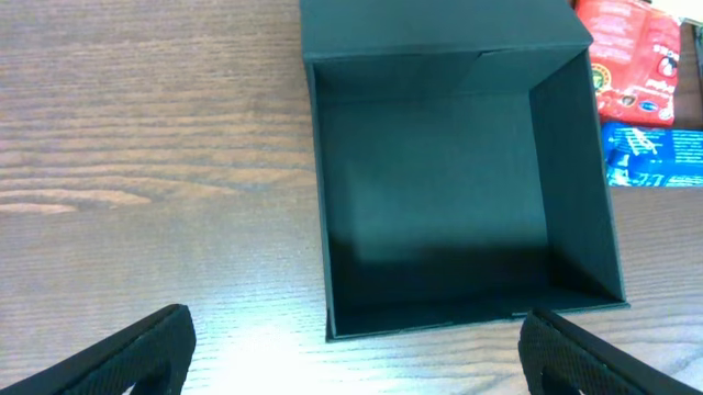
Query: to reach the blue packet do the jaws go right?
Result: Yes.
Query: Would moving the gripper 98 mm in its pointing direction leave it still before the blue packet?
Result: Yes.
